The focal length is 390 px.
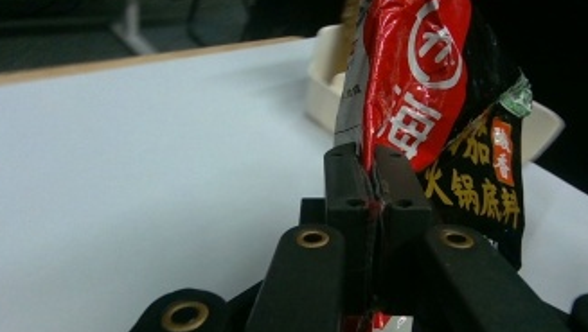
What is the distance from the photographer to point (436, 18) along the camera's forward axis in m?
0.12

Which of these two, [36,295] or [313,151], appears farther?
[313,151]

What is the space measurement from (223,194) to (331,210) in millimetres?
242

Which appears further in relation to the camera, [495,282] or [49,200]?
[49,200]

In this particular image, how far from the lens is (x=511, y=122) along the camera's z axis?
14.6 centimetres

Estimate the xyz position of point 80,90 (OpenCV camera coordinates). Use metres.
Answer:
(-0.195, -0.070, 0.371)

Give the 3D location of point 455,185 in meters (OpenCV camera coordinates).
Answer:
(0.058, 0.007, 0.135)

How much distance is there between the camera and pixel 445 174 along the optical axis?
0.13 m

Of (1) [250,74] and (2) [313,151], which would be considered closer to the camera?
(2) [313,151]

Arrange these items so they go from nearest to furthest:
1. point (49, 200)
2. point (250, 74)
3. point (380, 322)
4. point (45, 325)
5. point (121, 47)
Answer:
point (380, 322)
point (45, 325)
point (49, 200)
point (250, 74)
point (121, 47)

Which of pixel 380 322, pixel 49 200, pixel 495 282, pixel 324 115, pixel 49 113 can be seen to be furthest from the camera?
pixel 324 115

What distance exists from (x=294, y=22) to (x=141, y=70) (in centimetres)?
107.1

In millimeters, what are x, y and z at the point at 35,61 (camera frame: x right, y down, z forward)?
(-952, -386, 1502)

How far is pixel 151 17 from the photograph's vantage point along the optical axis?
200.4 centimetres

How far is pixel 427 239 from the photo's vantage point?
0.07 metres

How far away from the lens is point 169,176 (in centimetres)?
31.3

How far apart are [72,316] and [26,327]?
0.066ft

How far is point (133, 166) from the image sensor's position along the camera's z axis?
1.029ft

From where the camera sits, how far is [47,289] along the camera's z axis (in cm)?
22.5

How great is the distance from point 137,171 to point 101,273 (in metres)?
0.09

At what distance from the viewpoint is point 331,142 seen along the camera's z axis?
0.40 metres

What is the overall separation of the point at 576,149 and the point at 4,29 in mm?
1964

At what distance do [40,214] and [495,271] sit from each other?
0.28m
